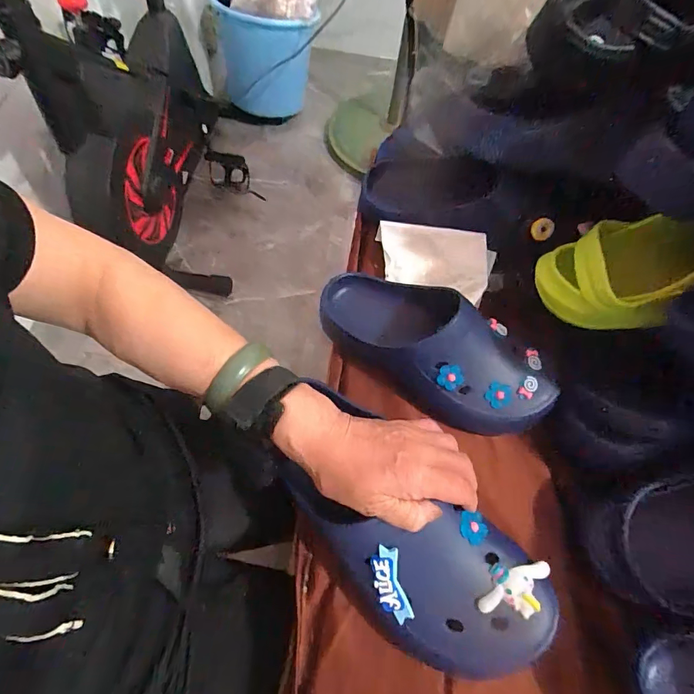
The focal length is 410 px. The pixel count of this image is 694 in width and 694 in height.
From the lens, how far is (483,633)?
0.309m

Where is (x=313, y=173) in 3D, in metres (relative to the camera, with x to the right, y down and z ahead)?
(-0.120, -0.615, 1.466)

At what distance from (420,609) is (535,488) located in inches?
6.36

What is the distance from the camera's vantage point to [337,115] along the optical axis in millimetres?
1537

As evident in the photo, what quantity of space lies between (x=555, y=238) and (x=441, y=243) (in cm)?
12.1

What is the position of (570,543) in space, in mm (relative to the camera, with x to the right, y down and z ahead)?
(199, 176, 369)

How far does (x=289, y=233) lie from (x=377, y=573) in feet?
3.827

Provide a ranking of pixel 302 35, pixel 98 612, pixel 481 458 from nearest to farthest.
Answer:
pixel 98 612
pixel 481 458
pixel 302 35

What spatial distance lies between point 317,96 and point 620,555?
172.8cm

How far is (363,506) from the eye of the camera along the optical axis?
0.943 ft

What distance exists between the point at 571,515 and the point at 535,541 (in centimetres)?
4.0

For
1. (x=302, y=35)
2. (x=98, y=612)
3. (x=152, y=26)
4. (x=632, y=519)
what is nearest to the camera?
(x=98, y=612)

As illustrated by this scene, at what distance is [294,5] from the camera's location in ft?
4.057

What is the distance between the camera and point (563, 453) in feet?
1.282

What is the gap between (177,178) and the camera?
1.236 meters

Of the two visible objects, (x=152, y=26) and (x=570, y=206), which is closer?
(x=570, y=206)

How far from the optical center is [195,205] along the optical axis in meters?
1.314

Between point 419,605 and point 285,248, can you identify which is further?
point 285,248

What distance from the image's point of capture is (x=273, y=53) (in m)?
1.284

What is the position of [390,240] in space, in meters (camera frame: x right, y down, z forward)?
(0.052, -0.127, 0.495)

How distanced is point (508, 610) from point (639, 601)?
0.112 meters

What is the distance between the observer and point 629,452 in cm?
36.0

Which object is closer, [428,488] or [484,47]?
[428,488]
